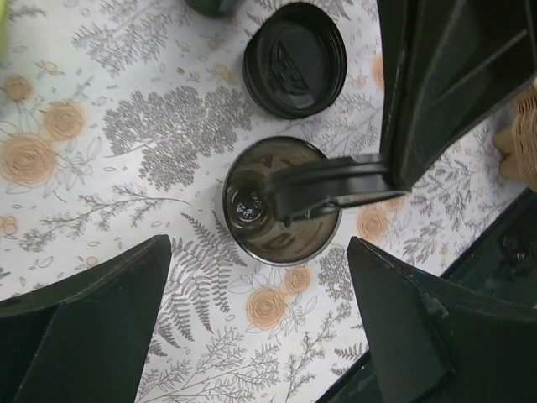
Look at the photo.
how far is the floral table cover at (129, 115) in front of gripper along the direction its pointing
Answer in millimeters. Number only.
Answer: 155
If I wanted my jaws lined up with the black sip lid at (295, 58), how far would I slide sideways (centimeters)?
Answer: right 3.0
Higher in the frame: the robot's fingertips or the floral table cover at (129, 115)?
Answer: the floral table cover at (129, 115)
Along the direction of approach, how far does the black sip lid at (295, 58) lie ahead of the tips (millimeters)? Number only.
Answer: 206
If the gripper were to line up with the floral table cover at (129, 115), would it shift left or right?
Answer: left
